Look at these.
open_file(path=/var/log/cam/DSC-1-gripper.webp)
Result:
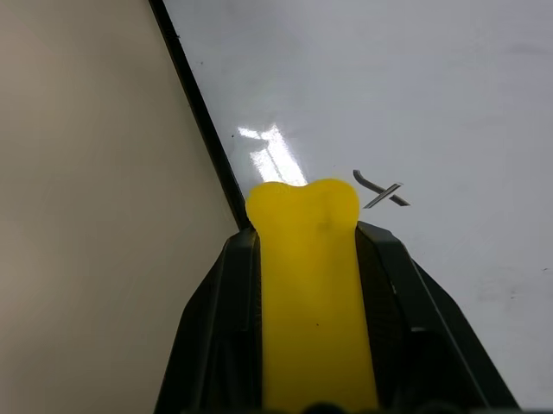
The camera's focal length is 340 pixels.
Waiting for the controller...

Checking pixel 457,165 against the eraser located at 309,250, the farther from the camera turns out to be pixel 457,165.
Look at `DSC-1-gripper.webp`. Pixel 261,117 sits 126 mm from the camera.
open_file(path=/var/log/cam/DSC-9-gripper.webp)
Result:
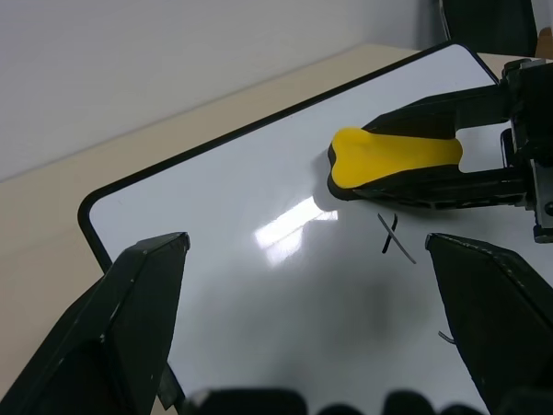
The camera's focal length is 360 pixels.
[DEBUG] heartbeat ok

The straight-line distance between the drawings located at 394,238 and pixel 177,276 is 125 mm.
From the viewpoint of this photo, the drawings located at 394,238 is 186 mm away.
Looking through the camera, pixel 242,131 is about 192 mm away.
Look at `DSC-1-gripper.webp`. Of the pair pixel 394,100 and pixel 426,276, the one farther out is pixel 394,100.
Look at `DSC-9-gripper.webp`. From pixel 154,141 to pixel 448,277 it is 403 mm.
